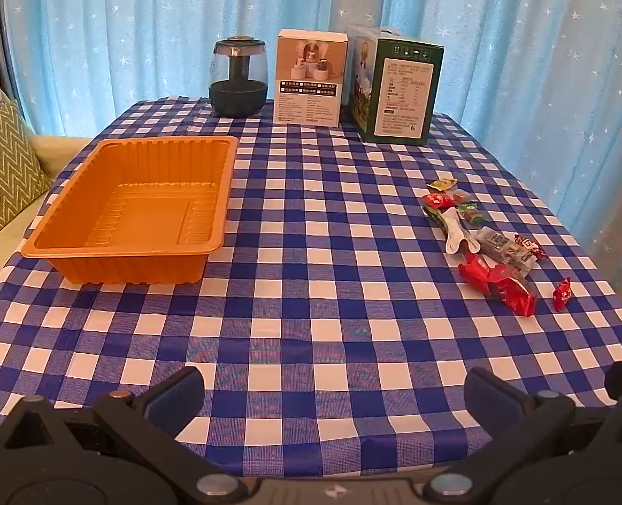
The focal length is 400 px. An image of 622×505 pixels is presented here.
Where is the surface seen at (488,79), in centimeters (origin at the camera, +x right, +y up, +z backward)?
(47.2, 47.8, -93.4)

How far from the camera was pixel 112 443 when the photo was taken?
0.08m

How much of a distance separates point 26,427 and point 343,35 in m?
0.82

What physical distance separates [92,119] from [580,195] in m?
1.67

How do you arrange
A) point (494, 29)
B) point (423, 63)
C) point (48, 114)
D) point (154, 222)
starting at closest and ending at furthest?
point (154, 222), point (423, 63), point (494, 29), point (48, 114)

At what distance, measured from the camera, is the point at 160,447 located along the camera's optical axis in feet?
0.22

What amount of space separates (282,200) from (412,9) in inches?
27.99

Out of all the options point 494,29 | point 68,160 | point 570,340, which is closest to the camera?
point 570,340

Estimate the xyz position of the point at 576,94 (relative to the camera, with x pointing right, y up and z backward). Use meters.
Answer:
(0.701, 0.439, -0.837)

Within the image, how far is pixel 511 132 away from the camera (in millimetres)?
982

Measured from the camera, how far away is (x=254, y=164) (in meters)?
0.62

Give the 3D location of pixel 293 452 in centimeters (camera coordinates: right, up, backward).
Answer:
(-1.5, -14.6, -26.6)

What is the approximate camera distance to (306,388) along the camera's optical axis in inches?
12.49

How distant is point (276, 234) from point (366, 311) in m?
0.16

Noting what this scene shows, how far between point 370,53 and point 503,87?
0.49 meters

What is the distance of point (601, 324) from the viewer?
1.269 feet

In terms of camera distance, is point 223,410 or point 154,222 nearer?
point 223,410

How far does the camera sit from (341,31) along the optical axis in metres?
0.85

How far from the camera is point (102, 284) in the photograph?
39.2cm

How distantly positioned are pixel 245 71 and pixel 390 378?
0.70 metres

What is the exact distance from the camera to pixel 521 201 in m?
0.61

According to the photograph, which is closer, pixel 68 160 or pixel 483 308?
pixel 483 308

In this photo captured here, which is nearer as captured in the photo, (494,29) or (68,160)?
(494,29)
